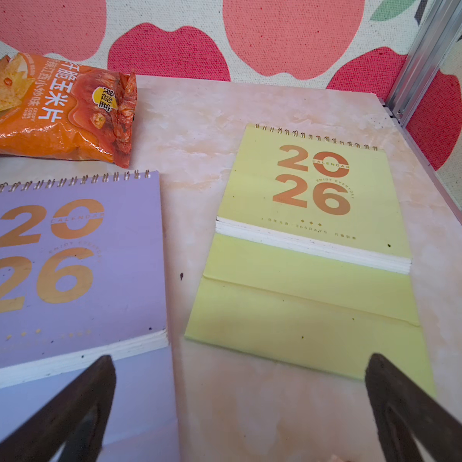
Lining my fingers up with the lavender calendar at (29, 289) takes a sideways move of 13.1cm to the left.
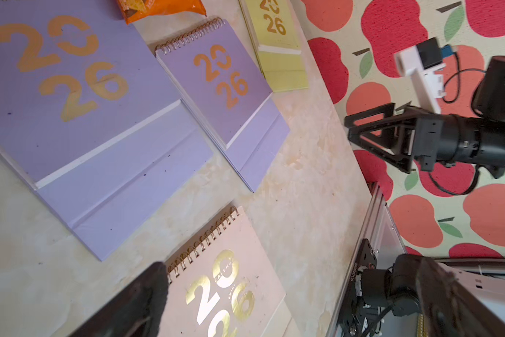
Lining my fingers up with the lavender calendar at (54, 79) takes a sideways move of 20.7cm to the left.
